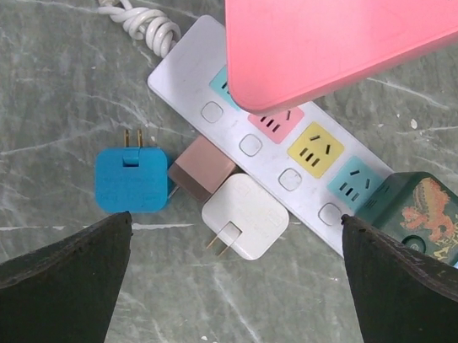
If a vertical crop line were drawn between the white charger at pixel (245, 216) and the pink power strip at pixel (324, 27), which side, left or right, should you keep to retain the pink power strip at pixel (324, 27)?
right
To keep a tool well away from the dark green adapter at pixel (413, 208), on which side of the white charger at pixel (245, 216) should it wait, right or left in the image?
left
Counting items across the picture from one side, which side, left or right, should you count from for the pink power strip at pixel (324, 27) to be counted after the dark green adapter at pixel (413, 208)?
right
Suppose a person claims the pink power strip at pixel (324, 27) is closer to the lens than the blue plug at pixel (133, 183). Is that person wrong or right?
right
